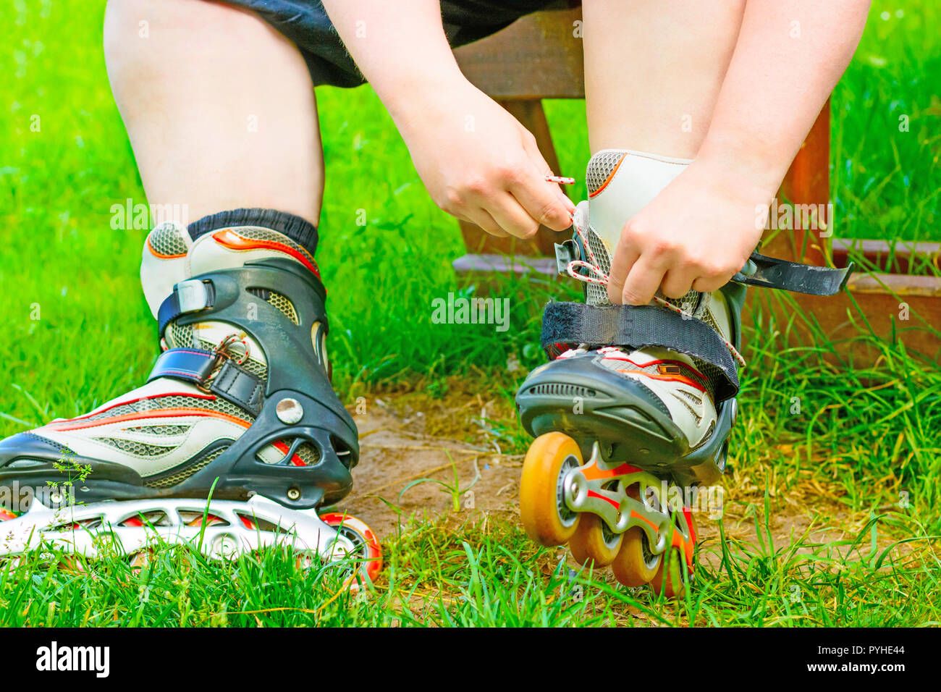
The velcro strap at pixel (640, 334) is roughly 0.034 meters across.
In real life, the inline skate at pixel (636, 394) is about 0.327 meters long.
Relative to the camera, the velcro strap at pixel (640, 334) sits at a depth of 0.997 meters.
